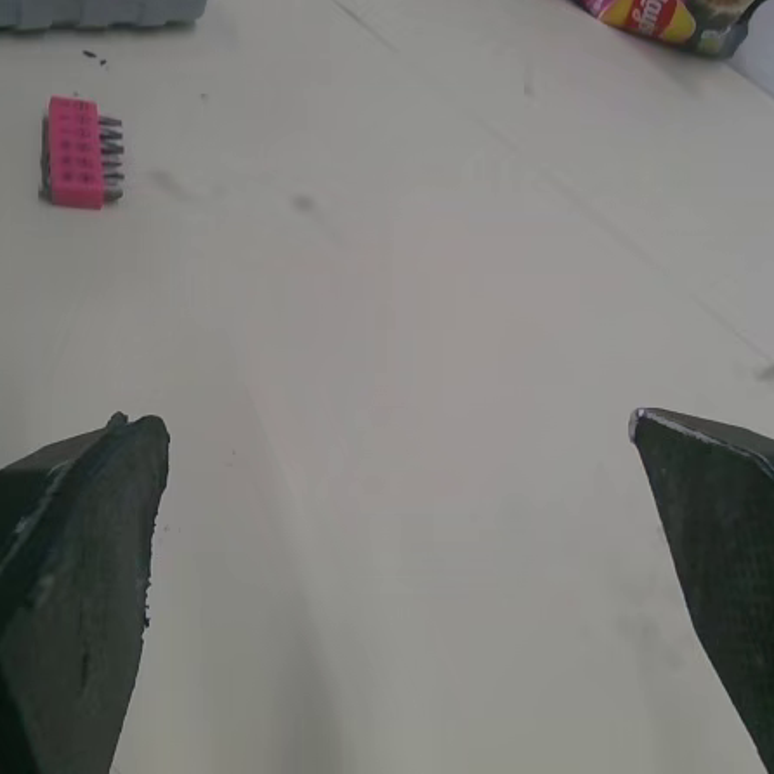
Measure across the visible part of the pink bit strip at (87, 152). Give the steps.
Physical span ≈ 2.4 cm
Endpoints: (40, 152), (124, 152)
Span in the image = 124 - 40 = 84 px
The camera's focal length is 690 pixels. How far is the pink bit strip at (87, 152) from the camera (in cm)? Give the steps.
Distance = focal length * physical span / span in the image = 690 * 2.4 / 84 = 19.7 cm
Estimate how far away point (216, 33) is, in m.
0.287
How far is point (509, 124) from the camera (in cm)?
34.2
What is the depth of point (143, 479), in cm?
9.1
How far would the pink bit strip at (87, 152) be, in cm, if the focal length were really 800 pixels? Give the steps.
Distance = focal length * physical span / span in the image = 800 * 2.4 / 84 = 22.9 cm
